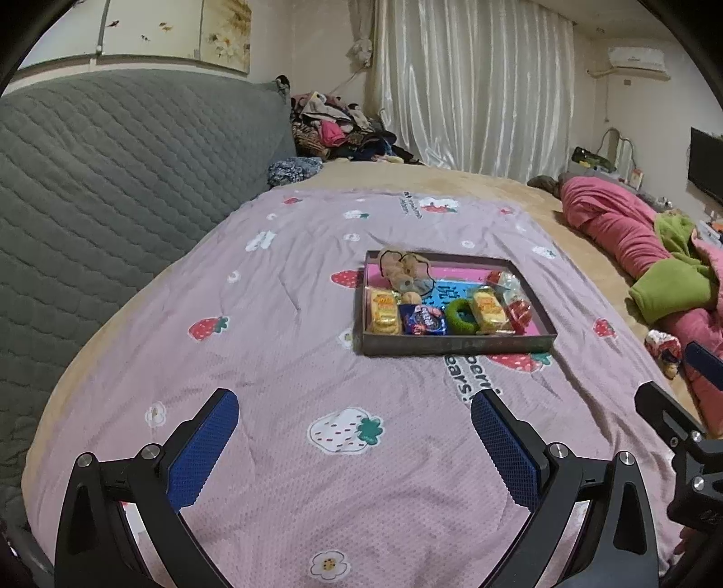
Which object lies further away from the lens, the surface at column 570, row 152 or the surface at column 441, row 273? the surface at column 570, row 152
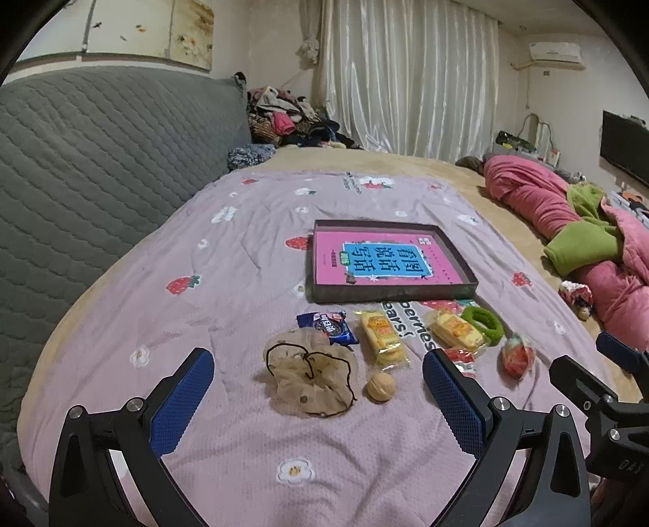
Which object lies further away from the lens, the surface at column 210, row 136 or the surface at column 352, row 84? the surface at column 352, row 84
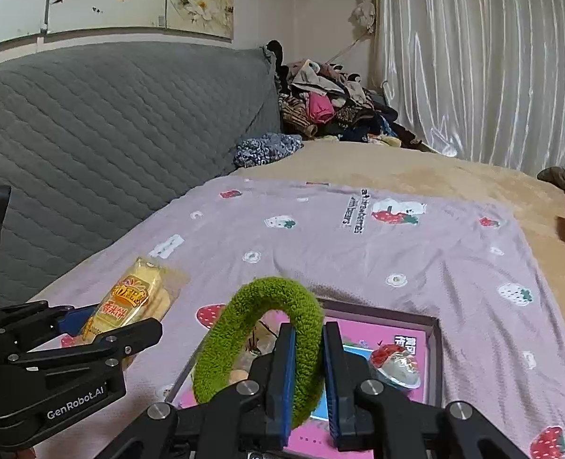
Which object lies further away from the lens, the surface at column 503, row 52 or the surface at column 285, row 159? the surface at column 503, row 52
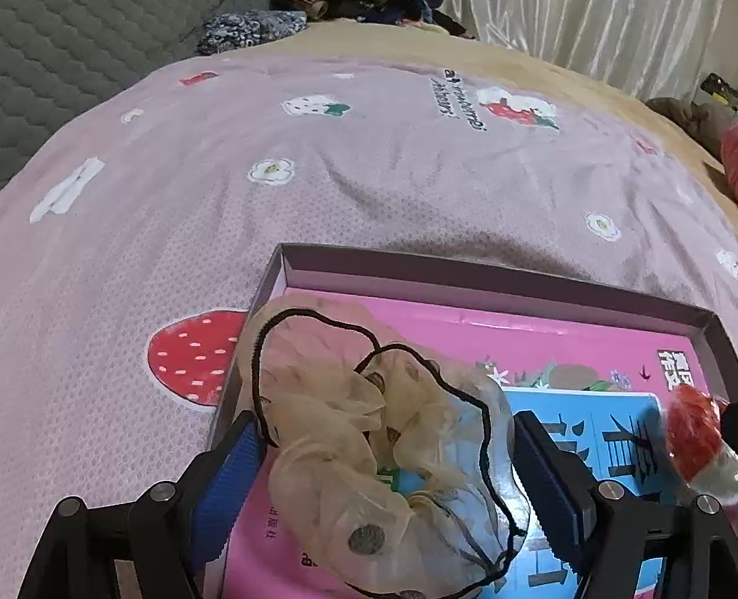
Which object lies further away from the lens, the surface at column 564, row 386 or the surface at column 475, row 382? the surface at column 564, row 386
